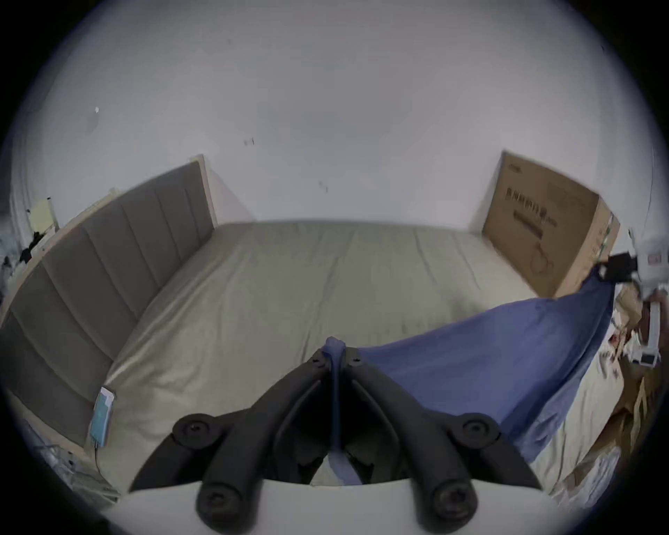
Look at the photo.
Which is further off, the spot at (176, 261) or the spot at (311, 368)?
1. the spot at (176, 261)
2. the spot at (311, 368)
1.
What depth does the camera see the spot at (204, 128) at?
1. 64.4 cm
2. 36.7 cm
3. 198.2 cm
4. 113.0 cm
1.
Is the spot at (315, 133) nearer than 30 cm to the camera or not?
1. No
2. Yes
1.
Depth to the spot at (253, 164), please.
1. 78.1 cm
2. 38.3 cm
1.
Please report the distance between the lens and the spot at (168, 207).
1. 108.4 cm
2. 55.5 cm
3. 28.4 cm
2.
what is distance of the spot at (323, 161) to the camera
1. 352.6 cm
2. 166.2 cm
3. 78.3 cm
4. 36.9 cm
3.
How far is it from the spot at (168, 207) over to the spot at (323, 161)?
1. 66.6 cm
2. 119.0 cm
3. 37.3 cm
1.
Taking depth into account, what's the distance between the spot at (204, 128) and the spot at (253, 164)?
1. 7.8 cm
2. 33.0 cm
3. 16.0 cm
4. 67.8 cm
2.
